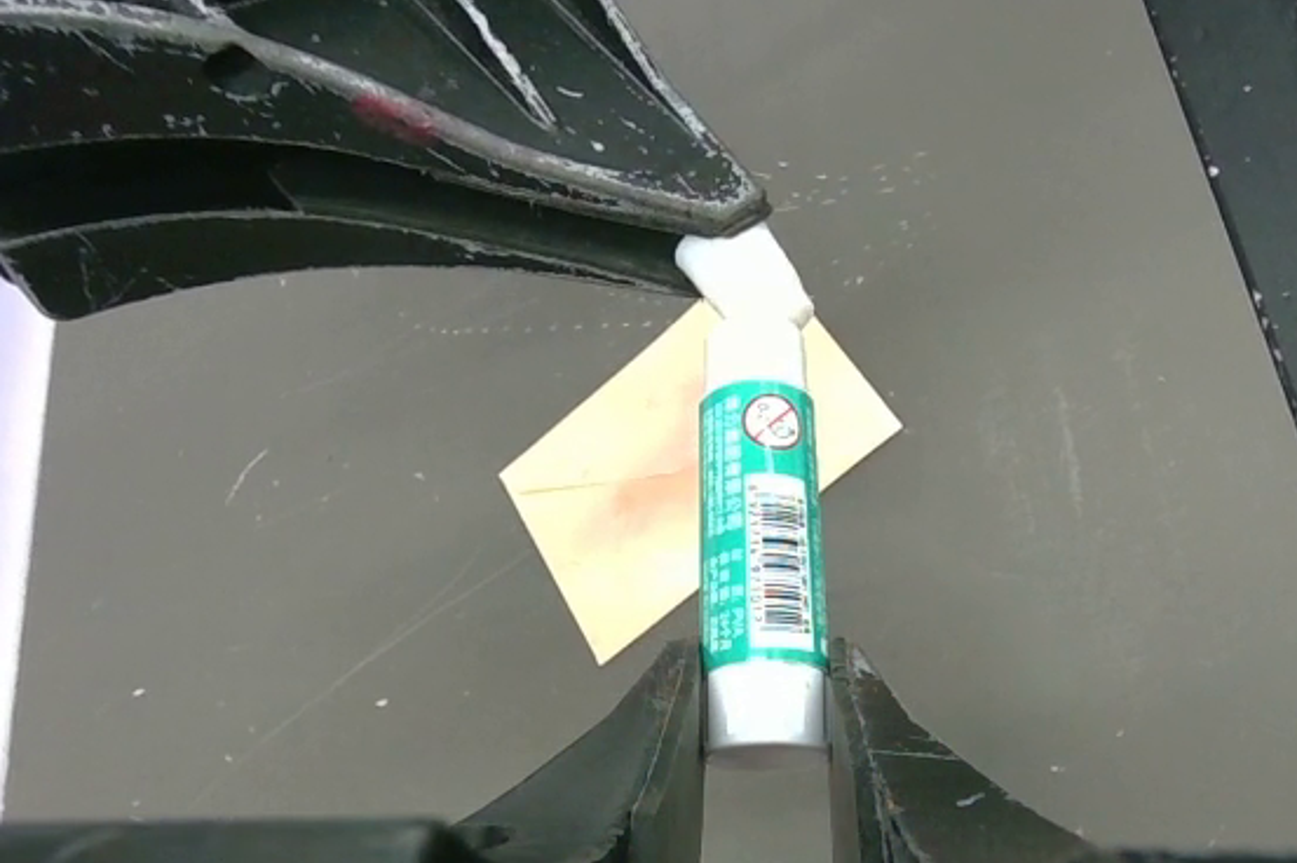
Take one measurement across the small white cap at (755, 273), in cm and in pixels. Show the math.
Actual size ≈ 1.6 cm
Edges: (712, 303), (784, 255)
Size in the image = sqrt((784 - 712)^2 + (303 - 255)^2) = 87 px
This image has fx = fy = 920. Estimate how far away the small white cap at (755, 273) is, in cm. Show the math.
Depth = focal length * actual size / size in the image = 920 * 1.6 / 87 = 16.9 cm
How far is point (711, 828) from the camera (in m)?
0.354
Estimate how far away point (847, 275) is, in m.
0.385
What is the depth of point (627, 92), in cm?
16.0
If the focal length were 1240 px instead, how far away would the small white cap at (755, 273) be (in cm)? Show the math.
Depth = focal length * actual size / size in the image = 1240 * 1.6 / 87 = 22.8 cm
